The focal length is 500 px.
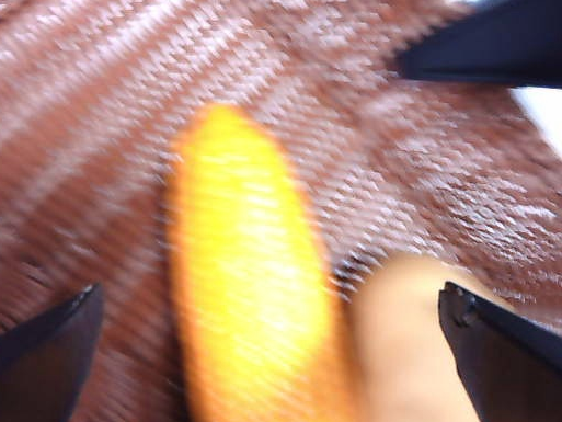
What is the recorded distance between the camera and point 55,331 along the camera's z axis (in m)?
0.10

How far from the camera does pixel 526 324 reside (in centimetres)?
10.1

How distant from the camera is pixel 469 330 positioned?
0.369 ft

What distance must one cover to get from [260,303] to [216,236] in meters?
0.03

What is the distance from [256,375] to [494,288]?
119 millimetres

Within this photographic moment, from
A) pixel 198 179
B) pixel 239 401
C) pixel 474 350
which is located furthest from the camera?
pixel 198 179

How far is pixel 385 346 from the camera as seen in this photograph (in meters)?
0.10

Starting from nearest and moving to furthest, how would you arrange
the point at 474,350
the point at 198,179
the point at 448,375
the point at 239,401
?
1. the point at 448,375
2. the point at 474,350
3. the point at 239,401
4. the point at 198,179

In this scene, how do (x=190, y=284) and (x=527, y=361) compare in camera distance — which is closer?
(x=527, y=361)

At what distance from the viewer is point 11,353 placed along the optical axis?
0.09 meters

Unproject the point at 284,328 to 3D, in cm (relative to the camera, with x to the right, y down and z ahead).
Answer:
(0.1, 4.2, 18.0)

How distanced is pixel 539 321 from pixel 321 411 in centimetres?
11.1

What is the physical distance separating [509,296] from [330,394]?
10.1 cm

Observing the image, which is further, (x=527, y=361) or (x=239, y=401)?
(x=239, y=401)

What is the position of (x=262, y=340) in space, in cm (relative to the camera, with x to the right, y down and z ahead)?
(-0.7, 4.6, 17.9)

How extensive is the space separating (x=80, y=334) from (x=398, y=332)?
0.07 metres

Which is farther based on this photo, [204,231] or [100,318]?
[204,231]

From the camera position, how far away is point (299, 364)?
6.99 inches

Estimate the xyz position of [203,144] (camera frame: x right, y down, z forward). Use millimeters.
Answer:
(-32, -27, 201)

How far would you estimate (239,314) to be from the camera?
182 mm

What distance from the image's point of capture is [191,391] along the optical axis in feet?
0.63

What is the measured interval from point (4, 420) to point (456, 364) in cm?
7.0

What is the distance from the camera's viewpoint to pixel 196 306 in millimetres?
188
